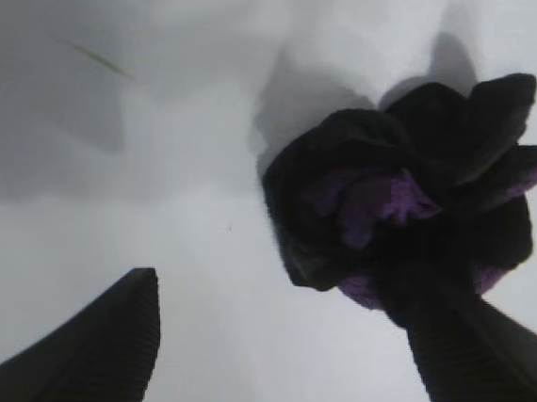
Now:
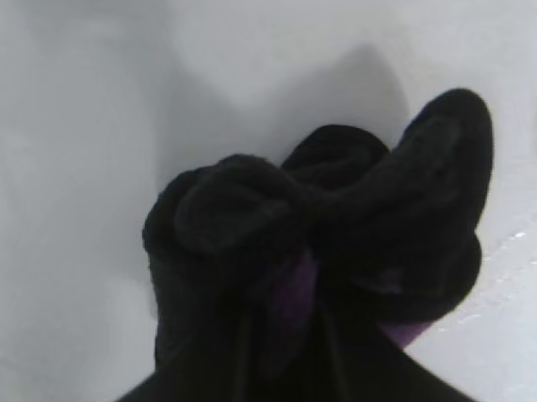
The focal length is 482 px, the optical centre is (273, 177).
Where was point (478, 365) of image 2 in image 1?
out of view
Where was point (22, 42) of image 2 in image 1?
out of view
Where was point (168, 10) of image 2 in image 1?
out of view
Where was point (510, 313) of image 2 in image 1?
out of view
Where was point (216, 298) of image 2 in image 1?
on the gripper
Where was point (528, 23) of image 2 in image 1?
out of view
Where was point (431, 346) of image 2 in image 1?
out of view
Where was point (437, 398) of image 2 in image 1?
on the gripper
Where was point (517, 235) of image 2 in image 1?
out of view
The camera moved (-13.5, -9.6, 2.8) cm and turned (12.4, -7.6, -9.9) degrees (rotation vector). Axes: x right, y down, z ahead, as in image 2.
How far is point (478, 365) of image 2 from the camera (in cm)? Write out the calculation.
Match in image 1: out of view, so can't triangulate
Depth ≈ 15.2 cm
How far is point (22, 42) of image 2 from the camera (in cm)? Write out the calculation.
Match in image 1: out of view, so can't triangulate
Depth ≈ 15.5 cm
